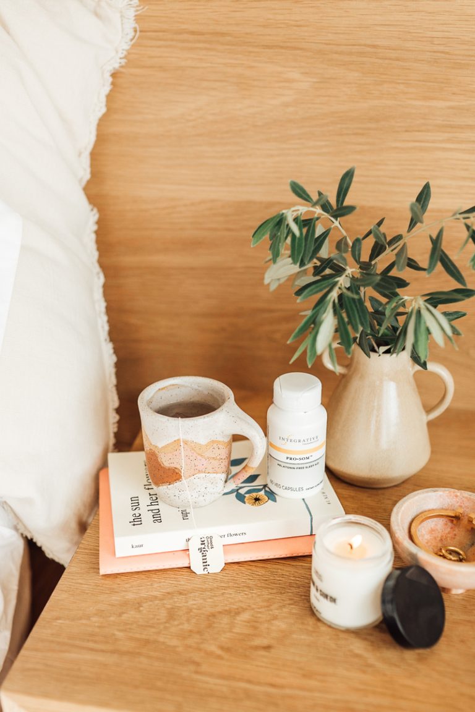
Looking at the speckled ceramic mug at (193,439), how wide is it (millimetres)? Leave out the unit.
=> 111
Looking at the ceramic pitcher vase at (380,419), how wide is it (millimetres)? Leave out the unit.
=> 120
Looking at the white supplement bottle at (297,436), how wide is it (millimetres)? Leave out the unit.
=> 50
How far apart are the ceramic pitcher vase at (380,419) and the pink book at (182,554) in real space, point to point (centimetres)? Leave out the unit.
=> 20.7
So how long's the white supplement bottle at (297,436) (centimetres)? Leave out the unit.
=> 10.7
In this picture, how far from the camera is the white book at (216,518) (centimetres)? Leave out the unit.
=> 76.8
